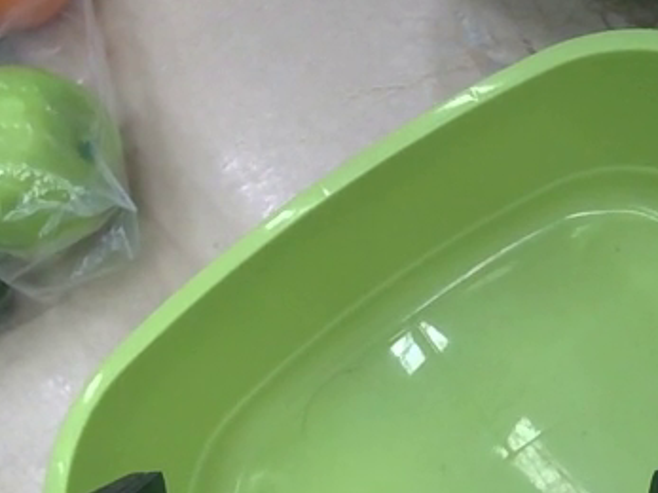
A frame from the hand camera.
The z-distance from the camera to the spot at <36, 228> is 33 cm.
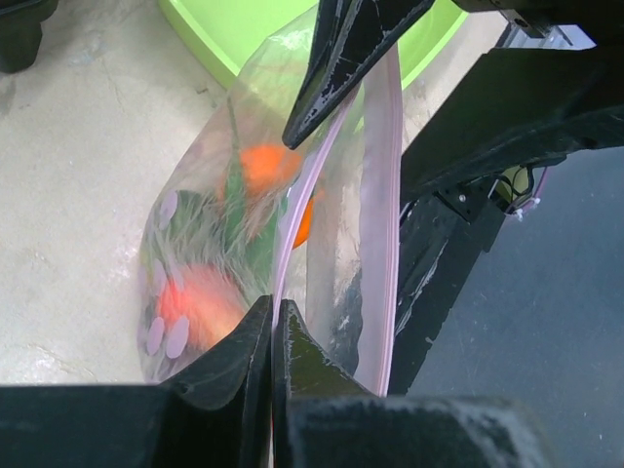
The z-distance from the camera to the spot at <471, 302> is 53 cm.
